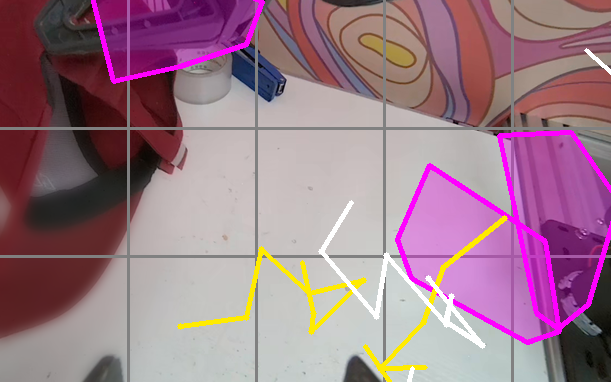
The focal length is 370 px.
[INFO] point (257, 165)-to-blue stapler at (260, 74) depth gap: 8 centimetres
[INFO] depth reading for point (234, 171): 46 centimetres
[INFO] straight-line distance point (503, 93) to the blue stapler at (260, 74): 38 centimetres
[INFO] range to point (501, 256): 47 centimetres
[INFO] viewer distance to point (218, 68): 54 centimetres
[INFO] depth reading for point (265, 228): 42 centimetres
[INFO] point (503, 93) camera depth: 64 centimetres
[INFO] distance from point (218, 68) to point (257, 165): 17 centimetres
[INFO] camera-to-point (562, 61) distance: 59 centimetres
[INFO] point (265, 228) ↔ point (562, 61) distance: 48 centimetres
